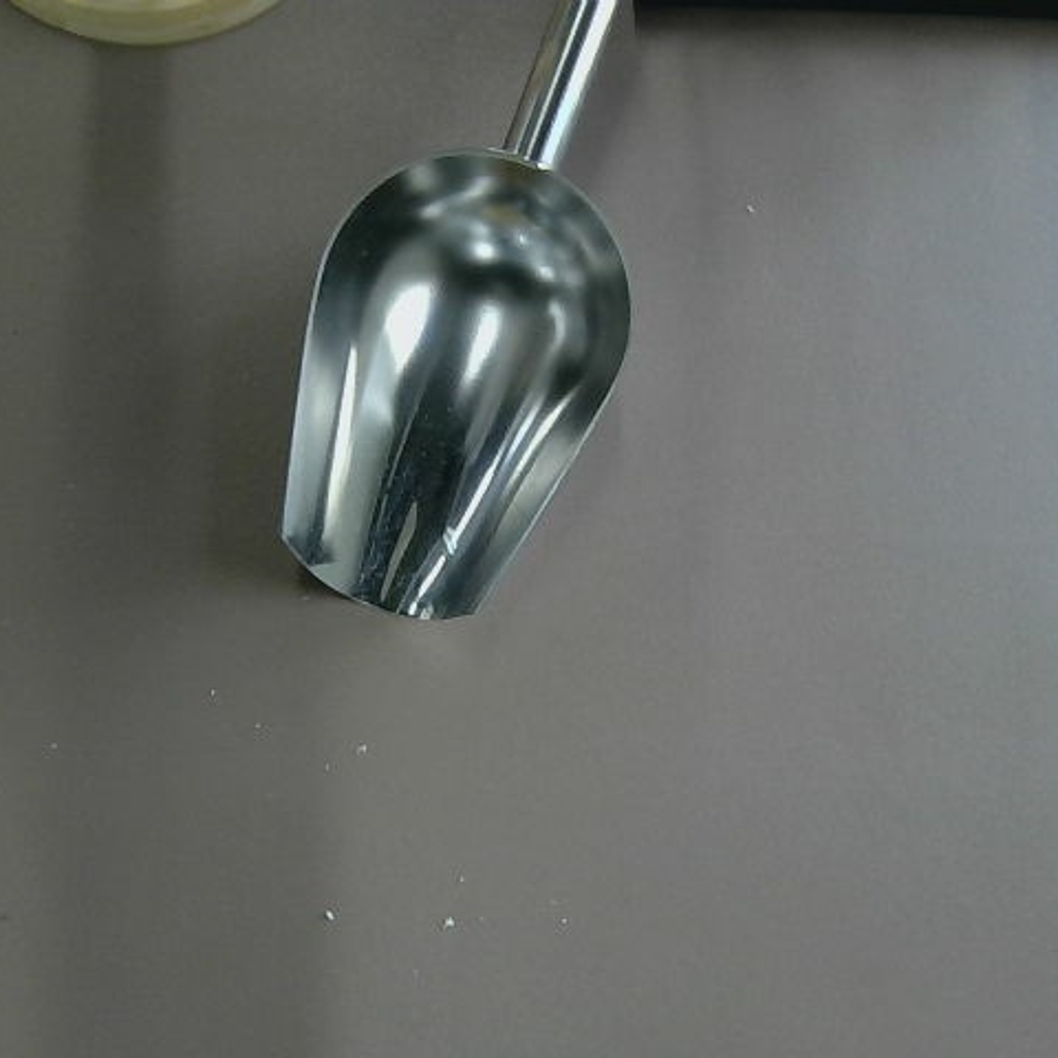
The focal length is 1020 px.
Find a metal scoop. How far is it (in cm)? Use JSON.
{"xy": [455, 422], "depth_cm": 32.5}
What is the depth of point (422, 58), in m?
0.354
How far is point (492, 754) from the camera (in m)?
0.342
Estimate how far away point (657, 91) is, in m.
0.355
